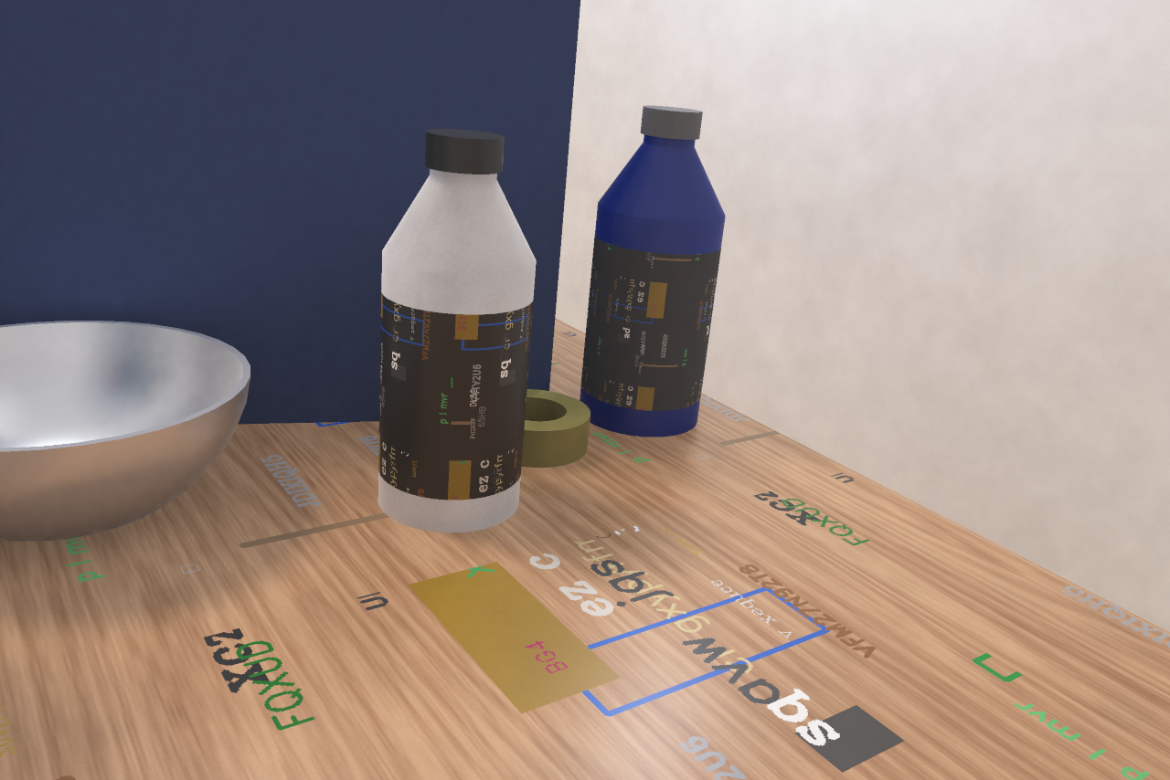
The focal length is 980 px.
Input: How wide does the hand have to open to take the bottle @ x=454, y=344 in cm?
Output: 5.9 cm
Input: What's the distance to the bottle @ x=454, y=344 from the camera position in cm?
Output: 37.3 cm
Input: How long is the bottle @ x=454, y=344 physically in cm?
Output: 16.0 cm
